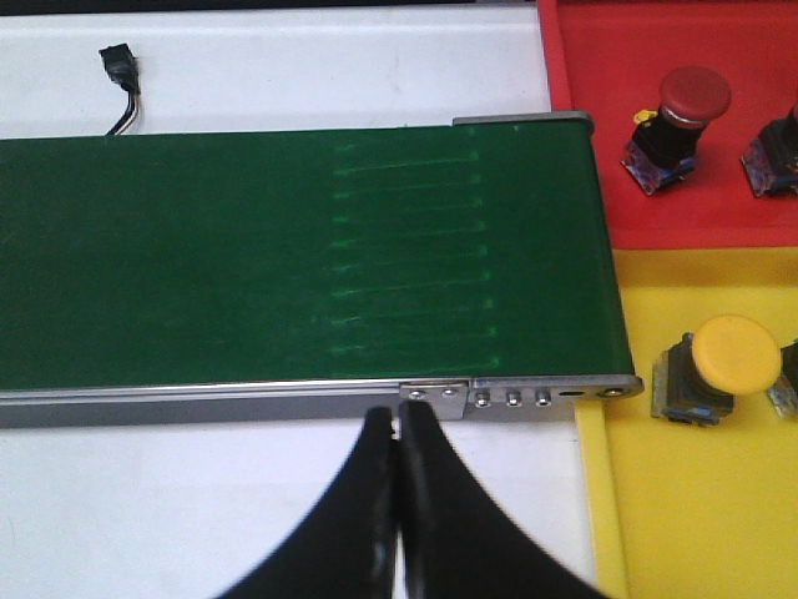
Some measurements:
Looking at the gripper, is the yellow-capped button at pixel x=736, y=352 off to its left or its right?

right

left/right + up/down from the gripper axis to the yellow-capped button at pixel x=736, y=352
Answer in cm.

It's 14.9 cm to the right and 5.5 cm down in the gripper's frame.

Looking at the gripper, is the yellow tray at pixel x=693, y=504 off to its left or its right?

right

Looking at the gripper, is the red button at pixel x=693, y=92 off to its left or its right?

right

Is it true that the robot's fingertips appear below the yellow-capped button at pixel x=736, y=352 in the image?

Yes.

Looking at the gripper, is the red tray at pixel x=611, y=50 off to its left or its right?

right

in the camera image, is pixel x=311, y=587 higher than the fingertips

No.

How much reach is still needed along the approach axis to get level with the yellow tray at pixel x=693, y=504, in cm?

Approx. 16.5 cm.

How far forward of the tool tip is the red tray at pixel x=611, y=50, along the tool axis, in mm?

The red tray at pixel x=611, y=50: 395 mm.

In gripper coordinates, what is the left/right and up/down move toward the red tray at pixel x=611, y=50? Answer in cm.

Aligning the claw with the red tray at pixel x=611, y=50 in the gripper frame takes 15.5 cm to the right and 7.3 cm up.

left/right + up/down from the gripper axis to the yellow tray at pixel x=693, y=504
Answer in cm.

The in-plane displacement from the gripper axis to the yellow tray at pixel x=693, y=504 amounts to 15.1 cm to the right and 14.9 cm down.

